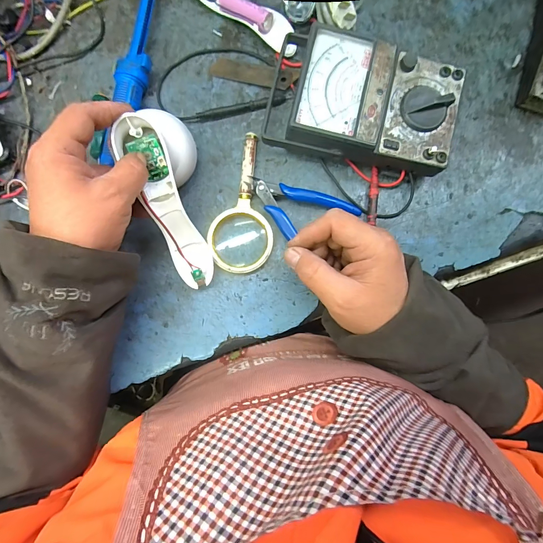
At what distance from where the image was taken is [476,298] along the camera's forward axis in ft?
3.571

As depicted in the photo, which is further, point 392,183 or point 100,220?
point 392,183

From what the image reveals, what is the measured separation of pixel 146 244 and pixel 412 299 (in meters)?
0.273

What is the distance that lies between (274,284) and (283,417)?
0.152 meters

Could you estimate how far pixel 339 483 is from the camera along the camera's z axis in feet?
0.495

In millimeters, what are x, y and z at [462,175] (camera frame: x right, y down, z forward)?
(212, -106, 353)

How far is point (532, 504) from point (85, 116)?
0.387 m

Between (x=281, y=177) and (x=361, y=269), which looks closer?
(x=361, y=269)

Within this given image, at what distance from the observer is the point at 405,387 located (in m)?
0.252

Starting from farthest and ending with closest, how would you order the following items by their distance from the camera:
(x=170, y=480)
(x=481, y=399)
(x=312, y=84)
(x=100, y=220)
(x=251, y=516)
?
(x=312, y=84)
(x=481, y=399)
(x=100, y=220)
(x=170, y=480)
(x=251, y=516)

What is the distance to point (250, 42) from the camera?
36.5cm

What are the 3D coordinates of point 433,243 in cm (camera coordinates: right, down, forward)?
(17.6, -3.1, 34.6)

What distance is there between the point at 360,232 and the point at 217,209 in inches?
6.68

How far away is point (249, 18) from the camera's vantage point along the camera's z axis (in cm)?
34.6

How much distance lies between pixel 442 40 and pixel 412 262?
28.0 centimetres

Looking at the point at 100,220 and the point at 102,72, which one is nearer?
the point at 100,220

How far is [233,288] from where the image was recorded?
0.340m

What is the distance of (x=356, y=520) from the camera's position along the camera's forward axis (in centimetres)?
15.3

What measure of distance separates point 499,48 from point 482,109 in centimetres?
8.0

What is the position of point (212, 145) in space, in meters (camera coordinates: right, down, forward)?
(-0.066, -0.141, 0.356)

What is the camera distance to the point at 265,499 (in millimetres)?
171

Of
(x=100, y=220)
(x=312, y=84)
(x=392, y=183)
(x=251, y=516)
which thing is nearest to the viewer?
(x=251, y=516)

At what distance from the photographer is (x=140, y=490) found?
0.189 meters
